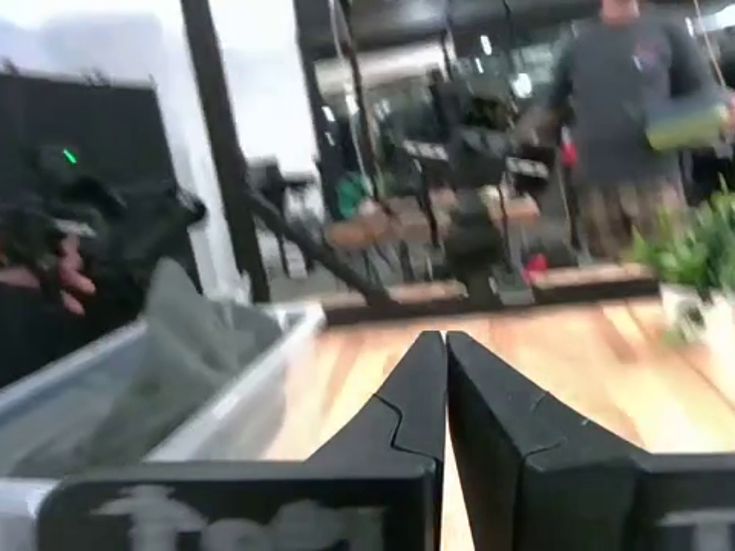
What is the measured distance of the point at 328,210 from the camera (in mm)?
2058

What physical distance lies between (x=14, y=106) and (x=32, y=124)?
10.8 cm

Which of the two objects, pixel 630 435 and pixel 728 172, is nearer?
pixel 630 435

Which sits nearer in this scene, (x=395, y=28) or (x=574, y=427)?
(x=574, y=427)

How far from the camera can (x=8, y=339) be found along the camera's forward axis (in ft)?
8.559

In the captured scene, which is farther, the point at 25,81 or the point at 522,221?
the point at 25,81

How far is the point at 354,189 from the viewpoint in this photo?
6.965 ft

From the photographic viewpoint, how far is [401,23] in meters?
4.852

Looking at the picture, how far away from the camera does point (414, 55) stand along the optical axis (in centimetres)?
491.1

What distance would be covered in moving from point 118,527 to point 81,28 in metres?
4.190

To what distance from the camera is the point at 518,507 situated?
64mm

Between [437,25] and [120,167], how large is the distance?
10.644 ft

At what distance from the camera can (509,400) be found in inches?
2.87

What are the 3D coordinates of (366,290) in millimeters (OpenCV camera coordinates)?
(0, 23, 801)

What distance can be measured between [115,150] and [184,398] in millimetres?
3209

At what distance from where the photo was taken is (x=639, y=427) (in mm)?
426

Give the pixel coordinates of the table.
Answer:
(530, 368)

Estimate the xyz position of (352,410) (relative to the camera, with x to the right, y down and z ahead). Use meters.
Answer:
(-0.015, 0.151, 0.559)
